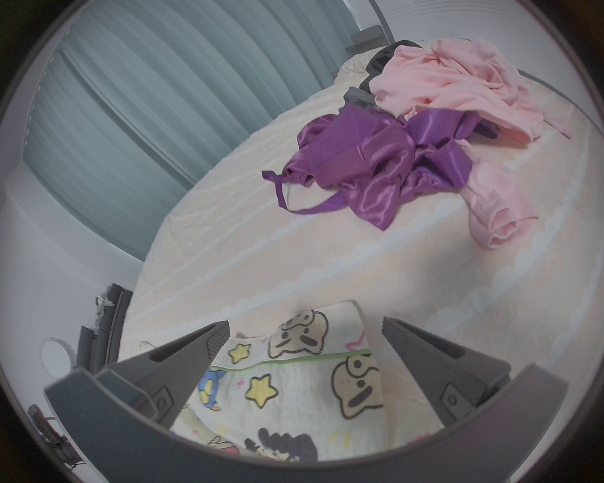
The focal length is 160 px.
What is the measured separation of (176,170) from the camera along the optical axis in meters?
1.059

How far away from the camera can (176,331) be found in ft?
0.720

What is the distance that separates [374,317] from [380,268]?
0.038 meters

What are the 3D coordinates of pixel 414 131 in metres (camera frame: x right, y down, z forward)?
(0.113, -0.109, 0.122)

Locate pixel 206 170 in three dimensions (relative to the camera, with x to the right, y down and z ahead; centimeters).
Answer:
(-76.9, -57.4, 114.4)

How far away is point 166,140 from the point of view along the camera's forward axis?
874mm

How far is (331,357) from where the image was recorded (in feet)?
0.288

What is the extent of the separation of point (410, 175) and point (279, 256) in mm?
156

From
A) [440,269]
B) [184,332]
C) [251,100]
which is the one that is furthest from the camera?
[251,100]

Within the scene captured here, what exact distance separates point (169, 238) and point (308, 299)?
0.722 meters

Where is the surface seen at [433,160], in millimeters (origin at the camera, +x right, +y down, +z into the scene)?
(112, -69, 105)

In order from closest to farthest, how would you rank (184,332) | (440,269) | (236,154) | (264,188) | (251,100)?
(440,269) → (184,332) → (264,188) → (236,154) → (251,100)

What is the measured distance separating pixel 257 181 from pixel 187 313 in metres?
0.294

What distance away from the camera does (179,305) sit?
0.835 feet

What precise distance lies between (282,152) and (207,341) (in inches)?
15.43

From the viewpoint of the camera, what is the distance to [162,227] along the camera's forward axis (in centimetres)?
88.9

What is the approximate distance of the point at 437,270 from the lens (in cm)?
9.7

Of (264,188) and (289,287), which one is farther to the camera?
(264,188)

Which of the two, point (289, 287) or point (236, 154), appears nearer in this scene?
point (289, 287)

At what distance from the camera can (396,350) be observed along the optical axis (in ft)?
0.230

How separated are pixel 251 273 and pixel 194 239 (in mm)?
284

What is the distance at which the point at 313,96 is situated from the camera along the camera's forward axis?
0.642 meters
